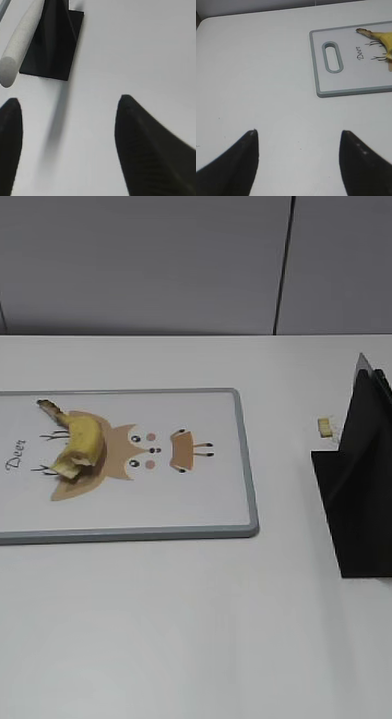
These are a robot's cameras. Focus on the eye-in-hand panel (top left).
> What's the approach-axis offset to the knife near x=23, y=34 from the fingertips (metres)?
approx. 0.164 metres
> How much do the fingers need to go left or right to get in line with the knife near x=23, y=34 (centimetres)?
left by 4.5 centimetres
